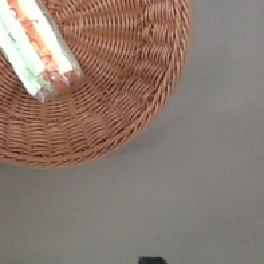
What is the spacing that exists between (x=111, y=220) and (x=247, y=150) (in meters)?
0.18

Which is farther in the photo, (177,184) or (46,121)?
(177,184)

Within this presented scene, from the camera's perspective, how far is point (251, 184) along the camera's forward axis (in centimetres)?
66.3

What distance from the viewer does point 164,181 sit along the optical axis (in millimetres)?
643

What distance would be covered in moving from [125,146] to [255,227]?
192mm

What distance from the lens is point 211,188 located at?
65.6 centimetres

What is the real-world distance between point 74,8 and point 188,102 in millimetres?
172

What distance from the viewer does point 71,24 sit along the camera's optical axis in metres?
0.56

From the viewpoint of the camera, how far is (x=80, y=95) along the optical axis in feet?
1.92

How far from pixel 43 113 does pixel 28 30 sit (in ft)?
0.44

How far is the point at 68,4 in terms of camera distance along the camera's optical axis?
0.55 metres

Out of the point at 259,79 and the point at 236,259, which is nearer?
the point at 259,79

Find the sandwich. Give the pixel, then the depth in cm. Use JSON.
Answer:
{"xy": [24, 31], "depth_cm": 46.9}

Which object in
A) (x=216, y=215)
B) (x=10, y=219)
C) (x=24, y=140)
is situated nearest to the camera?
(x=24, y=140)

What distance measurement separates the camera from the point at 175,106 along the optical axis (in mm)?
618

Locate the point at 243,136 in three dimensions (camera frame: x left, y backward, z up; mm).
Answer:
(-125, -643, -3)

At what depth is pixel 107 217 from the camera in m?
0.65

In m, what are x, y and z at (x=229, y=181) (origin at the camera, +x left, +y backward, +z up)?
(-0.112, -0.657, -0.058)
